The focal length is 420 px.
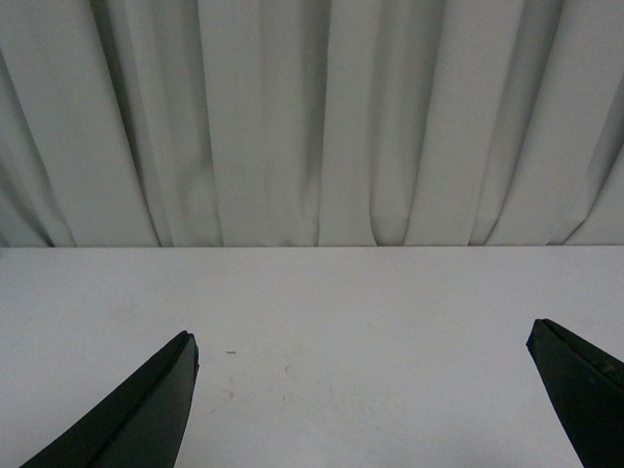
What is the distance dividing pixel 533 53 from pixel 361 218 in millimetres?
258

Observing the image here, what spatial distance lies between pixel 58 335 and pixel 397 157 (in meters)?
0.422

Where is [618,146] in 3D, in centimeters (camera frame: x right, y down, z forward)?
(36.0, -10.3, 48.3)

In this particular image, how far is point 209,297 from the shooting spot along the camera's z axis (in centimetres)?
48.2

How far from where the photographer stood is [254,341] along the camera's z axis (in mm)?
418

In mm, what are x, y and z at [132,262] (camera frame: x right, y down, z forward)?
(-239, 38, 551)

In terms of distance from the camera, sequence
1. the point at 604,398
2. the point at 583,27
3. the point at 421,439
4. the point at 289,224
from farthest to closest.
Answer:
the point at 289,224, the point at 583,27, the point at 421,439, the point at 604,398

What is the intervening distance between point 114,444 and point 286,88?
414 millimetres

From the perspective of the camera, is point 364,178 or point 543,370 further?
point 364,178

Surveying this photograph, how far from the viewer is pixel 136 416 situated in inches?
2.79

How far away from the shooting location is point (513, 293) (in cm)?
48.2

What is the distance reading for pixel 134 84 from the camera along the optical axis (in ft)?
1.427

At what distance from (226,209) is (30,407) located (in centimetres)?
28.3

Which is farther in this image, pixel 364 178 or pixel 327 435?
pixel 364 178

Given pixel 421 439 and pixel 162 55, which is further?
pixel 162 55

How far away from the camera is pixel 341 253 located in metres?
0.560

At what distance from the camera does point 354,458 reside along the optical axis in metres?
0.307

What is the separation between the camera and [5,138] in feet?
1.549

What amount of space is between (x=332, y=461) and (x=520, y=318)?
26.6 cm

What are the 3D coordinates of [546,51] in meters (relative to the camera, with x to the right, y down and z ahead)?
(0.248, -0.193, 0.436)

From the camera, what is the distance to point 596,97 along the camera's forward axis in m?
0.430

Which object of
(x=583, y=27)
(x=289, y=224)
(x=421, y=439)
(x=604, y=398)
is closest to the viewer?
(x=604, y=398)

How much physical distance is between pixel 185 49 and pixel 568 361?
44.1 cm
